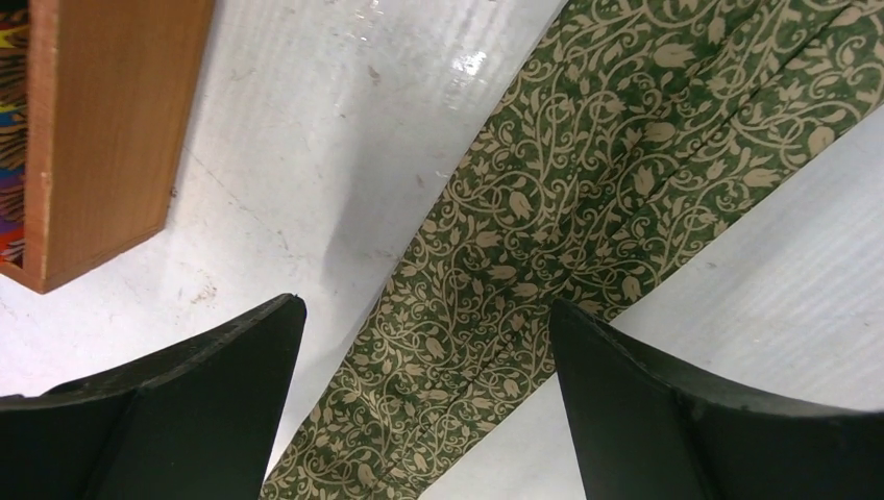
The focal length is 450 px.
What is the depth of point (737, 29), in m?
0.107
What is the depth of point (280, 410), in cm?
13.0
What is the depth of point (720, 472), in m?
0.058
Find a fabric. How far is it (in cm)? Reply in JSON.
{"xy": [542, 208], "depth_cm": 13.5}
